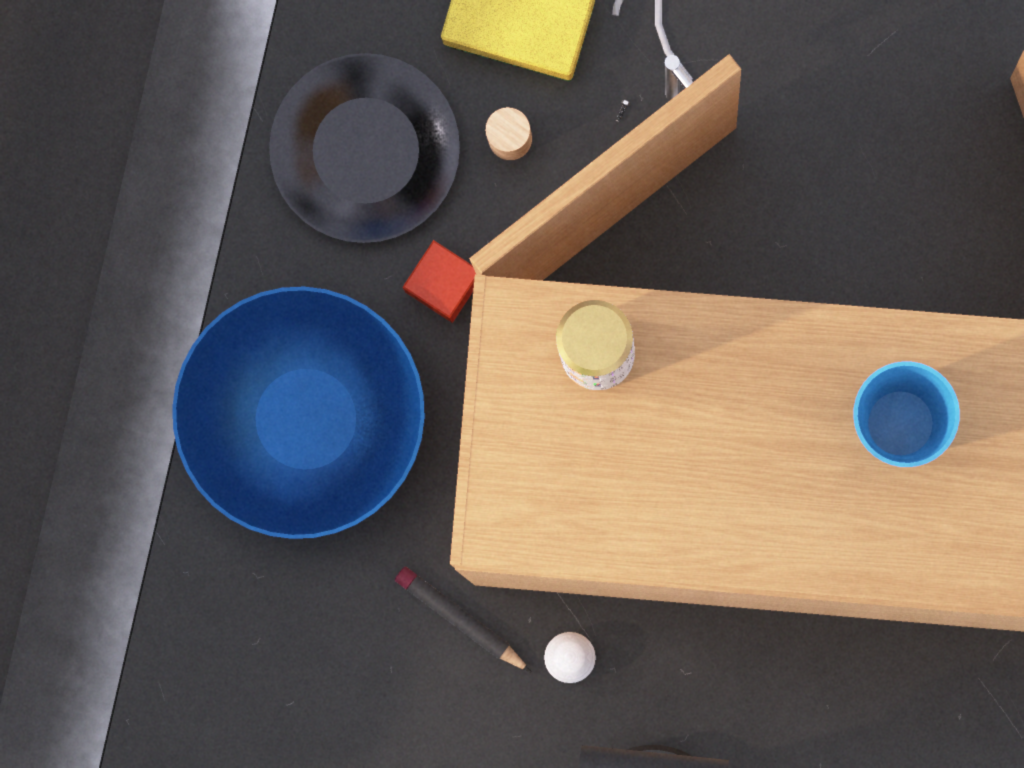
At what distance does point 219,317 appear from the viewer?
11.836 ft

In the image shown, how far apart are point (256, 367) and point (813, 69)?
49.9 cm

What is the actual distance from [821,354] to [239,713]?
609 millimetres

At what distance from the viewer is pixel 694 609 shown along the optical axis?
3653 millimetres

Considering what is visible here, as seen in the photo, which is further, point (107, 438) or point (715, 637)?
point (107, 438)

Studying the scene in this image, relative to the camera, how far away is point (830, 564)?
10.920 feet

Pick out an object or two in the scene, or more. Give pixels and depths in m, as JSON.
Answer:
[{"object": "bowl", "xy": [298, 412], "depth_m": 3.673}, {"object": "cylinder", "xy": [509, 133], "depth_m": 3.633}]

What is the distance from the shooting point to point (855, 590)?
10.913ft

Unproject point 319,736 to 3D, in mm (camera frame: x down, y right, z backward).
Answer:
(277, -151, -3656)

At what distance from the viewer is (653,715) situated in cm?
364.8

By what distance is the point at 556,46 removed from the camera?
3654mm

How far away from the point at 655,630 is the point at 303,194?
44.1cm

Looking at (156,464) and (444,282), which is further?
(156,464)

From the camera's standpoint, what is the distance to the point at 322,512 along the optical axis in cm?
363.9

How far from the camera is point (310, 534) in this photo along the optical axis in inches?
141.41

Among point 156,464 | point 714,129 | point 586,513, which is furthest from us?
point 156,464

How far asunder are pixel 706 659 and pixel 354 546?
0.29 meters

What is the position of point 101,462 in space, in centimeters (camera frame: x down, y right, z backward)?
(7.6, -39.6, -449.5)
